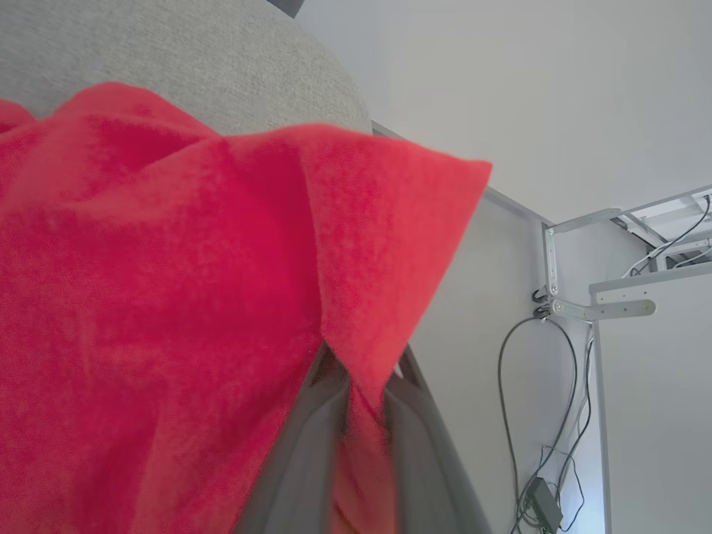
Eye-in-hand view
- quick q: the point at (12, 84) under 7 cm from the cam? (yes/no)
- no
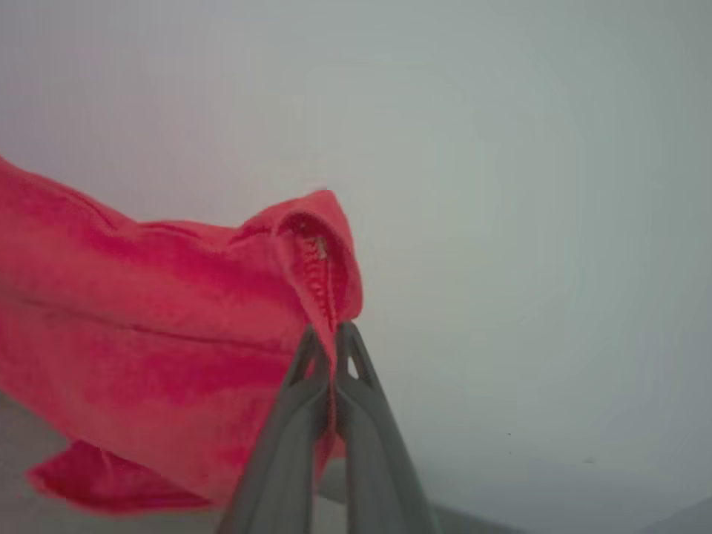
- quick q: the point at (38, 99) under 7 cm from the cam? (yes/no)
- no
